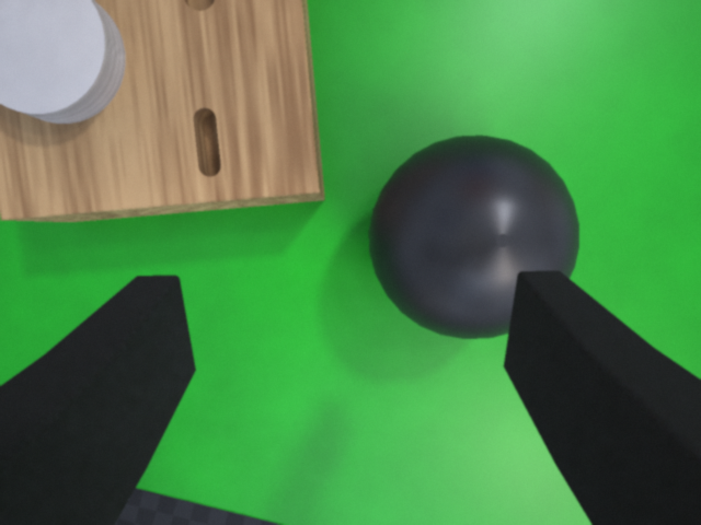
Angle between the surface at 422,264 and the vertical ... 54°
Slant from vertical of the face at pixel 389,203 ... 25°
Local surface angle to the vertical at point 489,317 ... 49°
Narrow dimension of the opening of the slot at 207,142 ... 0.007 meters
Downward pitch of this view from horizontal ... 86°
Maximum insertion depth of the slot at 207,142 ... 0.010 meters
